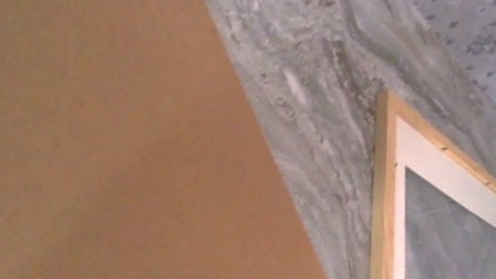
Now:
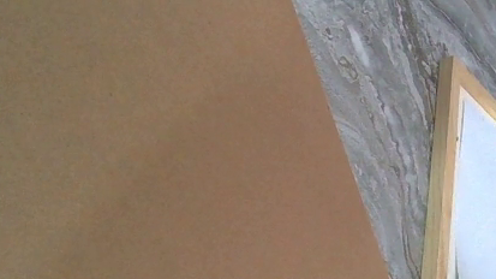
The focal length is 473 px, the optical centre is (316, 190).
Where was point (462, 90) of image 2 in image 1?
[400, 120]
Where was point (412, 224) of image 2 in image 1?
[357, 247]
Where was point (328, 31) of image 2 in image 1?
[264, 76]
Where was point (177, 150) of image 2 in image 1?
[120, 193]
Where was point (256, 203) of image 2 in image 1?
[199, 237]
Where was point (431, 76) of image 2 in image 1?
[369, 109]
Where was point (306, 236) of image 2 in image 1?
[250, 264]
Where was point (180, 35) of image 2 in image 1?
[120, 90]
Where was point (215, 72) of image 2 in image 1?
[155, 121]
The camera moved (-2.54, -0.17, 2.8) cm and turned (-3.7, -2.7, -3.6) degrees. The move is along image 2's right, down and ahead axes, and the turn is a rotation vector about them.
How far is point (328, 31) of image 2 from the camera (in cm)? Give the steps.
In image 1: (264, 76)
Lens distortion: small
Corrected for the turn = (264, 76) rotated by (3.7, 2.7, 3.6) degrees = (294, 41)
Shift in x = 294 - 328 = -34 px
Pixels from centre = 294 - 316 = -22 px
Depth = (focal length * move right - pixels from centre * move ahead) / shift = (473 * (-2.54) - (-22) * 2.8) / (-34) = (-1201.42 - (-61.6)) / (-34) = -1139.82 / (-34) = 33.5 cm
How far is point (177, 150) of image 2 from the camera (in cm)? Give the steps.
In image 1: (120, 193)
Lens distortion: small
Corrected for the turn = (120, 193) rotated by (3.7, 2.7, 3.6) degrees = (146, 151)
Shift in x = 146 - 177 = -31 px
Pixels from centre = 146 - 316 = -170 px
Depth = (focal length * move right - pixels from centre * move ahead) / shift = (473 * (-2.54) - (-170) * 2.8) / (-31) = (-1201.42 - (-476)) / (-31) = -725.42 / (-31) = 23.4 cm
